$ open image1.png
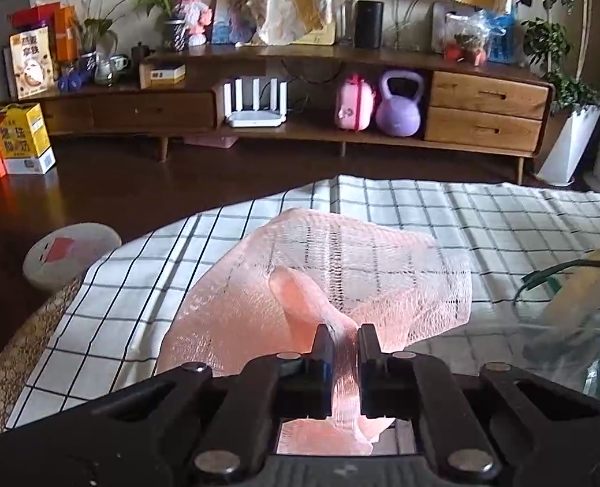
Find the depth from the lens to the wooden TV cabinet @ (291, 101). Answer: 185 centimetres
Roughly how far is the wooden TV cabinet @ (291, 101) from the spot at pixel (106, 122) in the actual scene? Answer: 82 centimetres
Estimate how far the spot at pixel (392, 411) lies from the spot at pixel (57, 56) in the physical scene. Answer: 224 centimetres
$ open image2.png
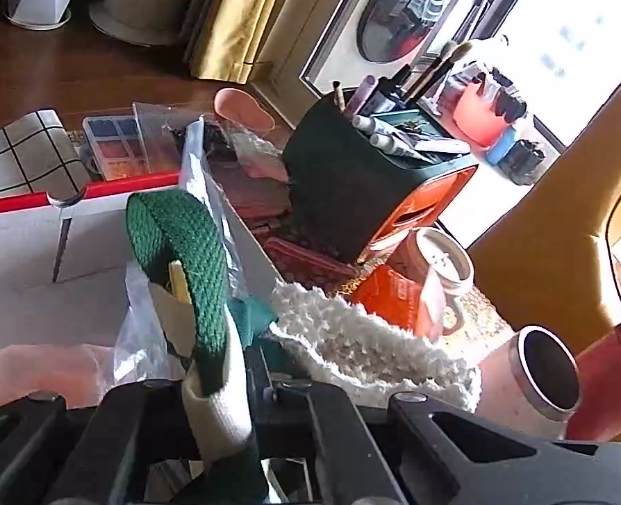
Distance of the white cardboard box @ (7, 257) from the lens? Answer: 30 centimetres
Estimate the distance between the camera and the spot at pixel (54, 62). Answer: 132 centimetres
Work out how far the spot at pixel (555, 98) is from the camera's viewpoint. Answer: 252 centimetres
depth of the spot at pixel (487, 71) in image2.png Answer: 241 centimetres
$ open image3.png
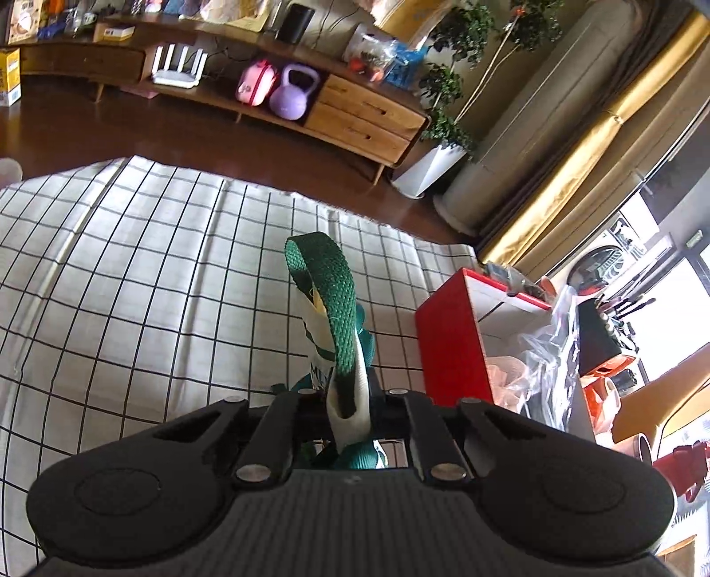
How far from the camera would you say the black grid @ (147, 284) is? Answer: 29 centimetres
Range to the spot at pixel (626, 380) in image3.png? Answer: 187 centimetres
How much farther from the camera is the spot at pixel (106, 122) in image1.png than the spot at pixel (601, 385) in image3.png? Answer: 119 centimetres
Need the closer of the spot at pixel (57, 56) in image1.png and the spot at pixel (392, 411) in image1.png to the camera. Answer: the spot at pixel (392, 411) in image1.png
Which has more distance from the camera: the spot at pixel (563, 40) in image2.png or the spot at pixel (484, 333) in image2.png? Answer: the spot at pixel (563, 40) in image2.png
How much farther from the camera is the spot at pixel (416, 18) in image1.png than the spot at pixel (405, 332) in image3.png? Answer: 122 centimetres
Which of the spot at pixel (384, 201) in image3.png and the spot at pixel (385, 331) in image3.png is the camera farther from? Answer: the spot at pixel (384, 201) in image3.png
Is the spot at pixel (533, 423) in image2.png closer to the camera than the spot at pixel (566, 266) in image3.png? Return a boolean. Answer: true
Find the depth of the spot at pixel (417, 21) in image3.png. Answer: 111 centimetres
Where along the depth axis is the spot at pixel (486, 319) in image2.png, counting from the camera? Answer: 61 centimetres
